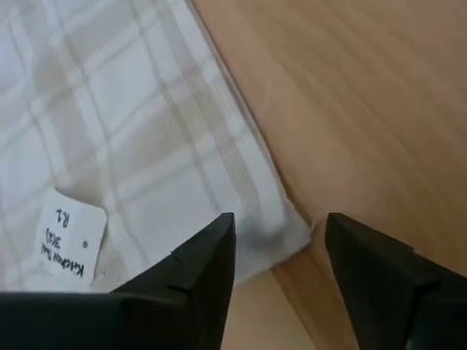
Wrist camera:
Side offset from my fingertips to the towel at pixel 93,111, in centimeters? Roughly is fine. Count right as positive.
-9

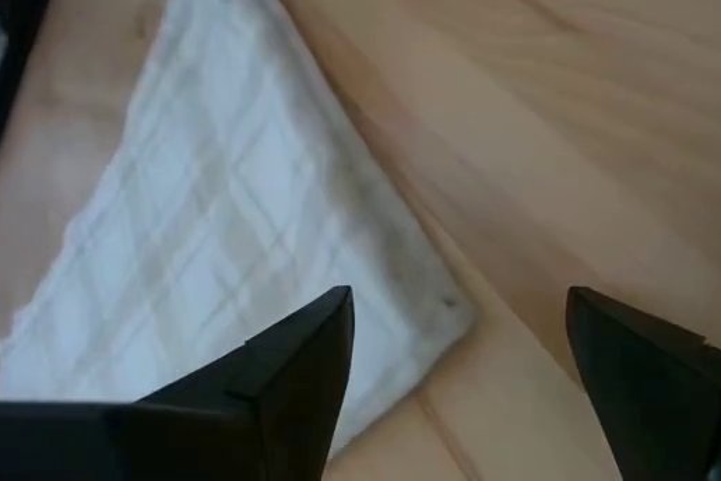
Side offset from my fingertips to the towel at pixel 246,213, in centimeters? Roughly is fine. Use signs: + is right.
-9

